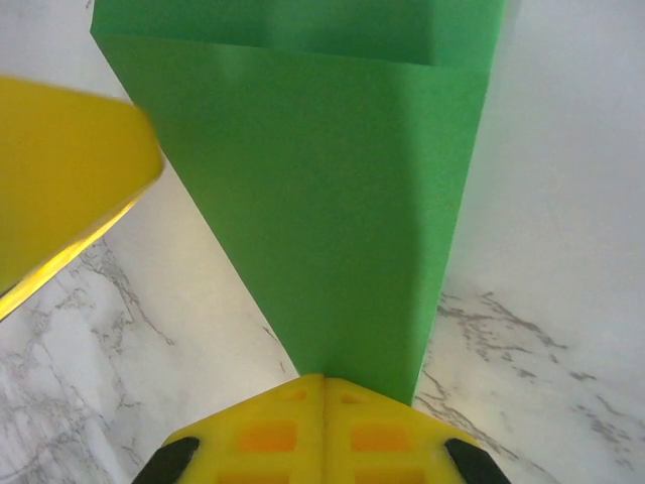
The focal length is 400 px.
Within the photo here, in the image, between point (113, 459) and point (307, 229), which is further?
point (113, 459)

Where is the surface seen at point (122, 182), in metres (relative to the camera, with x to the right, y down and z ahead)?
(-0.037, -0.012, 0.073)

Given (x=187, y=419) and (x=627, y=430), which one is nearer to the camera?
(x=627, y=430)

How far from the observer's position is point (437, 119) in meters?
0.069

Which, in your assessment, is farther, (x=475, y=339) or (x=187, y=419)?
(x=187, y=419)

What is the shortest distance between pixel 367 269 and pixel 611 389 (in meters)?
0.046

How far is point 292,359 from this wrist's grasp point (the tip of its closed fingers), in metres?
0.013

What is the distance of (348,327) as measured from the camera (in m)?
0.089

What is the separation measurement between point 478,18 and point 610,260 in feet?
0.142

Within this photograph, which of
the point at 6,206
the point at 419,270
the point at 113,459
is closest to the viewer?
the point at 6,206

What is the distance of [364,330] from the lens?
8.6 cm

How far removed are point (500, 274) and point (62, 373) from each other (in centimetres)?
19.2

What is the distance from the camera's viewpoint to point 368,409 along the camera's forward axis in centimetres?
7.4

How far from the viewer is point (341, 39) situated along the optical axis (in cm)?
7.4

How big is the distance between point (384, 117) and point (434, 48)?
1.4 cm

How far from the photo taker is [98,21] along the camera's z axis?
4.38 inches

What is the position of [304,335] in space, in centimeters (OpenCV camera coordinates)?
(-0.4, 2.2, 9.6)

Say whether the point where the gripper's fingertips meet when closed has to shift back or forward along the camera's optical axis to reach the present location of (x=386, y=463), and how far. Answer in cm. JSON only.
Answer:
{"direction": "back", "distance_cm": 3.5}

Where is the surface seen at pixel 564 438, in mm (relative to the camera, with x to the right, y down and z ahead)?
(42, 33, 68)

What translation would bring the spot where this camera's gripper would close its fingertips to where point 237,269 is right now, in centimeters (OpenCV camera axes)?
(-2.3, -3.0, 1.1)

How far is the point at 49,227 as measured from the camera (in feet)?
0.201

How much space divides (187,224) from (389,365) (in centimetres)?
6.7

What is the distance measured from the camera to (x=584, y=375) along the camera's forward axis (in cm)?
6.4

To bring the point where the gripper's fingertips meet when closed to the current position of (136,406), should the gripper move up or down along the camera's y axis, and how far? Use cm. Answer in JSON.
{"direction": "down", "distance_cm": 2.4}

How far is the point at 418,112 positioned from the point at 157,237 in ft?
0.286

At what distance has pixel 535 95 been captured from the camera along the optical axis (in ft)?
0.201

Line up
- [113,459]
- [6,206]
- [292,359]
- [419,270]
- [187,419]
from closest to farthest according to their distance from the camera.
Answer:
1. [6,206]
2. [419,270]
3. [292,359]
4. [187,419]
5. [113,459]
